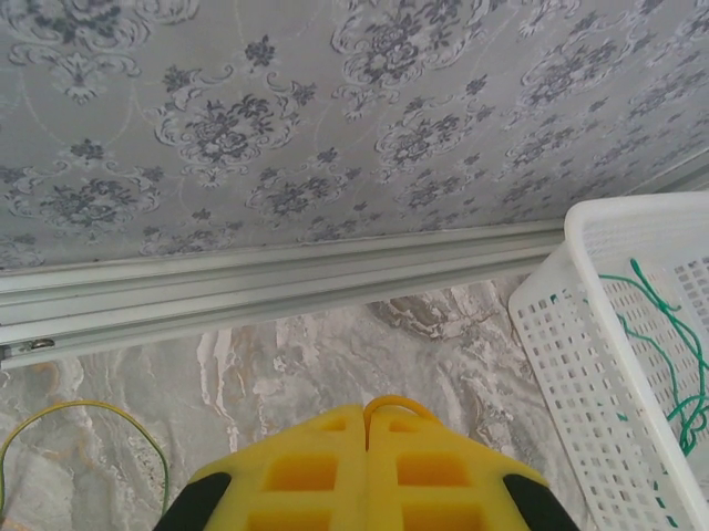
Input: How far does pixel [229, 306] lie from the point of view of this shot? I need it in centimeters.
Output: 26.7 centimeters from the camera.
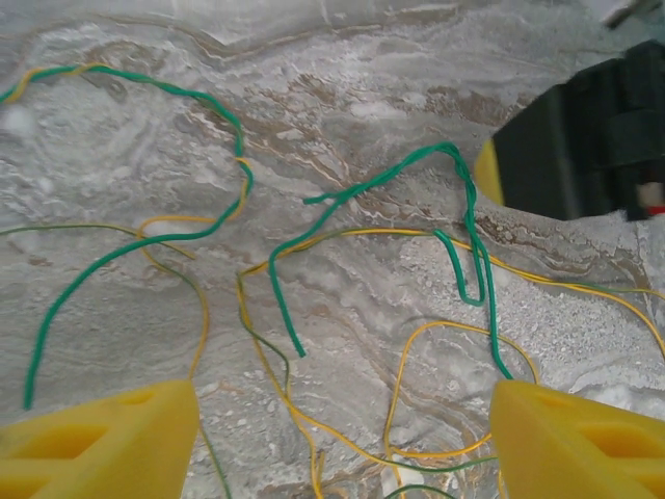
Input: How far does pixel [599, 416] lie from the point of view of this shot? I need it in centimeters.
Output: 7.2 centimeters from the camera.
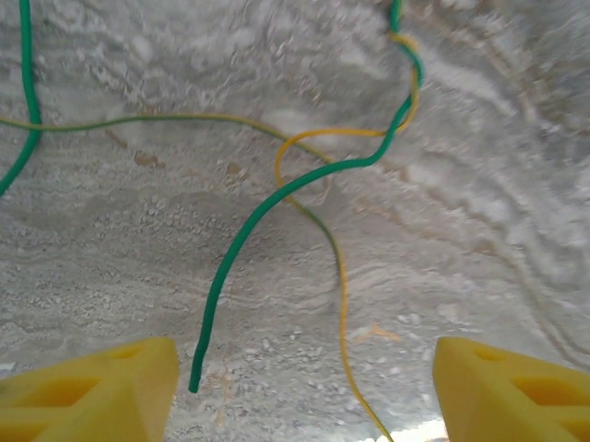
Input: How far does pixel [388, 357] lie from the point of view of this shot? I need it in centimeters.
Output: 15.5 centimeters from the camera.
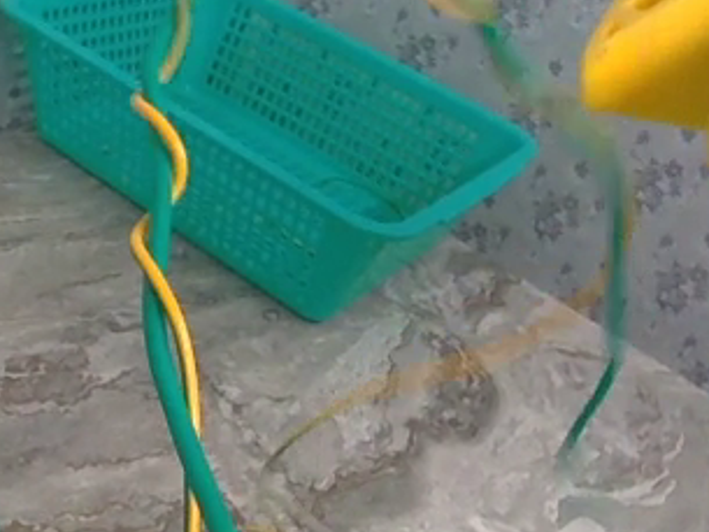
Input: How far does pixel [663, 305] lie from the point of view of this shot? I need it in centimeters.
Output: 79.1 centimeters from the camera.
